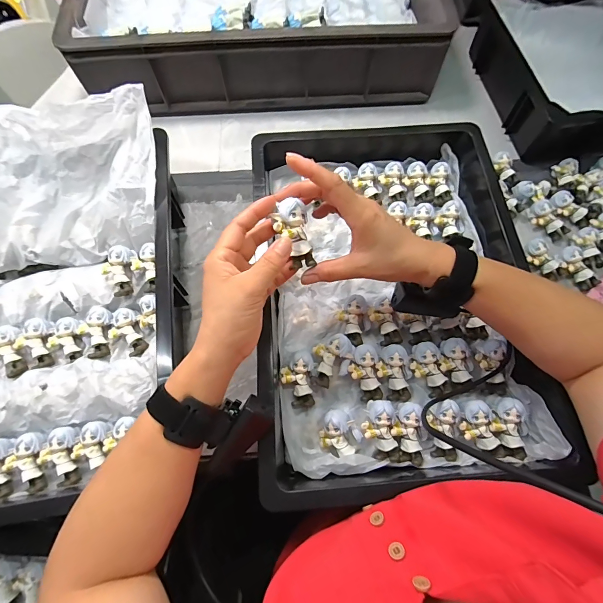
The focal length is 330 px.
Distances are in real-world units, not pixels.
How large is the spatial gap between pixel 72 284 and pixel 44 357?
0.09 m

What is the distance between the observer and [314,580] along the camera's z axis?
0.22 m

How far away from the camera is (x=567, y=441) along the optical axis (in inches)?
11.49

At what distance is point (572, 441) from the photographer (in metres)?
0.28

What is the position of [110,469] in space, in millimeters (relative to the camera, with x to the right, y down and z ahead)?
(-138, 122, 239)

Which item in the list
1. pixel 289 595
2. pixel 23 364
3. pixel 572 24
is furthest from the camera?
pixel 572 24

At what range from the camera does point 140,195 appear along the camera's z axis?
393 mm

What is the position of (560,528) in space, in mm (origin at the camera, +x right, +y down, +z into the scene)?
(153, 134, 188)

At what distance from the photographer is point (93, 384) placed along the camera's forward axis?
1.185 feet

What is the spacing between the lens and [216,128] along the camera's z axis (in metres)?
0.56

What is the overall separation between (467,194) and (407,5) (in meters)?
0.35

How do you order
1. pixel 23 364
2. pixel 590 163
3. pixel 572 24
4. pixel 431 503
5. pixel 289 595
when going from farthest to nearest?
pixel 572 24 > pixel 590 163 > pixel 23 364 > pixel 431 503 > pixel 289 595

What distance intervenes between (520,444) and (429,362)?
0.381ft

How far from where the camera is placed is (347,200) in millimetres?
275

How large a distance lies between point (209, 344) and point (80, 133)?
0.31 m

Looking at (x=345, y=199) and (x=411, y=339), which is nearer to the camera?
(x=345, y=199)

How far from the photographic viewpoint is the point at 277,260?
268mm

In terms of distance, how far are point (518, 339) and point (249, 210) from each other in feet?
0.88

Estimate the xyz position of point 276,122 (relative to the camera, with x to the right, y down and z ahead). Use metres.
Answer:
(-0.040, -0.294, 0.557)

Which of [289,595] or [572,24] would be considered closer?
[289,595]

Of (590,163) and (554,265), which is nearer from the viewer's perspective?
(554,265)

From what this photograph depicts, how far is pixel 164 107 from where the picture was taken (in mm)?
549

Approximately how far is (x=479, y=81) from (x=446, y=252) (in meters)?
0.43
